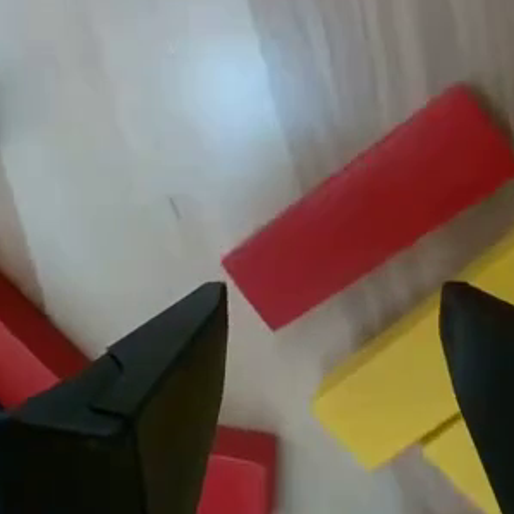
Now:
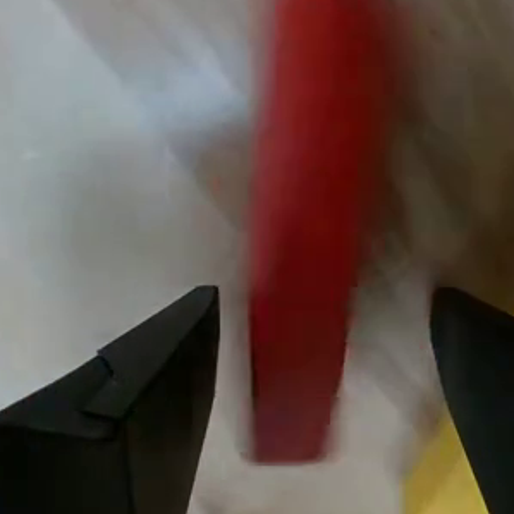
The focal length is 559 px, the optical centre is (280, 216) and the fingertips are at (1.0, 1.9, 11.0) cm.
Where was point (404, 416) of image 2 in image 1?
[351, 334]
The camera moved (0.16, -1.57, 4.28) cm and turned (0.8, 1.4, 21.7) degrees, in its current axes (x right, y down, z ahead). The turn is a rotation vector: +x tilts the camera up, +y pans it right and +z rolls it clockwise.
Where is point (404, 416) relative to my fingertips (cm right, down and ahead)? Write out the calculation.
Same point in image 1: (351, 334)
Lens distortion: small
With the camera's turn undone = (351, 334) rotated by (-0.8, -1.4, -21.7) degrees = (378, 309)
Shift in y = 309 - 416 = -107 px
Pixels from centre = 309 - 216 = 93 px
Depth = (focal length * move down - pixels from centre * move ahead) / shift = (559 * (-1.57) - 93 * 4.28) / (-107) = (-877.63 - 398.04) / (-107) = -1275.67 / (-107) = 11.9 cm
Right of the camera = (x - centre x) * depth / focal length = (404 - 280) * 11.9 / 559 = 2.6 cm
Down from the camera = (y - centre y) * depth / focal length = (416 - 216) * 11.9 / 559 = 4.3 cm
Offset = (right, down, depth) - fingertips = (2.6, 4.3, 11.9) - (1.0, 1.9, 11.0) = (1.6, 2.4, 0.9) cm
Would the fingertips close on that exact spot? no
